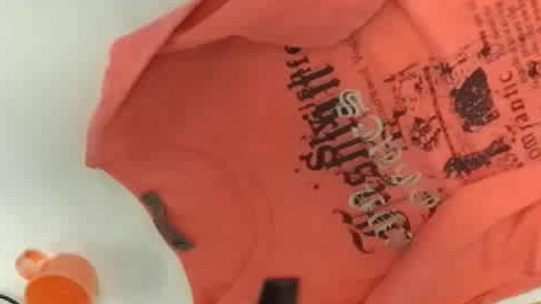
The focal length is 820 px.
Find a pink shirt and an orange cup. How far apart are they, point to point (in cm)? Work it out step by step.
Pink shirt: at (474, 99), depth ≈ 66.9 cm
Orange cup: at (59, 274), depth ≈ 71.4 cm
Gap in the image plane ≈ 38.2 cm
Depth gap = 71.4 - 66.9 = 4.5 cm
Straight-line distance = √(gap in the image plane² + depth gap²) = √(38.2² + 4.5²) = 38.5 cm
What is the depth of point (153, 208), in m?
0.716
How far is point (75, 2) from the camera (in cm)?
63.0
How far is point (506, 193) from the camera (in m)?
0.695
